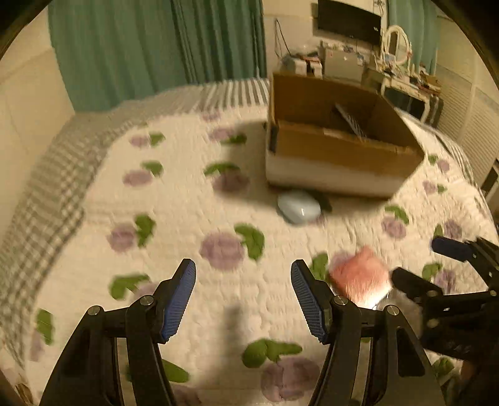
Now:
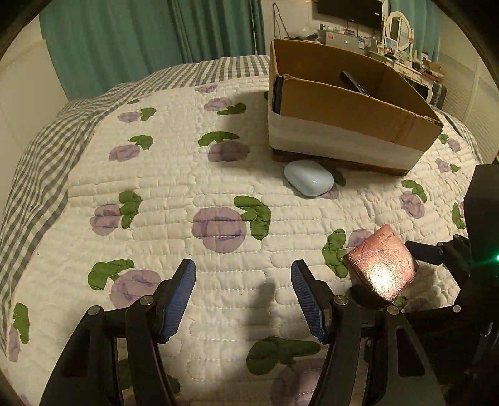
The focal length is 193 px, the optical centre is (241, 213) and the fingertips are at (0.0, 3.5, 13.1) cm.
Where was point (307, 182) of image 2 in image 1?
[297, 212]
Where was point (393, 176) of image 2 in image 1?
[377, 201]
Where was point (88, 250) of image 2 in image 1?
[107, 265]
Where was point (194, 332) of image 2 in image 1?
[201, 334]
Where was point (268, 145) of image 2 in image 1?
[265, 178]
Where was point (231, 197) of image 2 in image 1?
[232, 224]
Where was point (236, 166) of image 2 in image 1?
[237, 197]
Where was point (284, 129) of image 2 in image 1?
[278, 166]
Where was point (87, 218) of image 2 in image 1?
[104, 236]
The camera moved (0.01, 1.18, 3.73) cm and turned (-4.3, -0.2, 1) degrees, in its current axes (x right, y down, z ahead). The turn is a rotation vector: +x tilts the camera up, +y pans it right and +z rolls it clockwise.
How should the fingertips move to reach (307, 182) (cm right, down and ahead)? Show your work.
Same point in image 1: (297, 212)
Lens distortion: too large to triangulate
Estimated depth ≈ 18.4 cm
Right of the camera ≈ 6.6 cm
Down from the camera ≈ -3.1 cm
From the fingertips = (right, down, depth) - fingertips = (6.6, -3.1, 18.4) - (0.0, 3.5, 13.1) = (6.6, -6.6, 5.3) cm
If I closed now, would that point be between the fingertips? no
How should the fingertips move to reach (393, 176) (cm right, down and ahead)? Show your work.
Same point in image 1: (377, 201)
Lens distortion: too large to triangulate
Estimated depth ≈ 20.0 cm
Right of the camera ≈ 20.8 cm
Down from the camera ≈ -5.1 cm
From the fingertips = (right, down, depth) - fingertips = (20.8, -5.1, 20.0) - (0.0, 3.5, 13.1) = (20.8, -8.6, 6.9) cm
If I closed now, would that point be between the fingertips? no
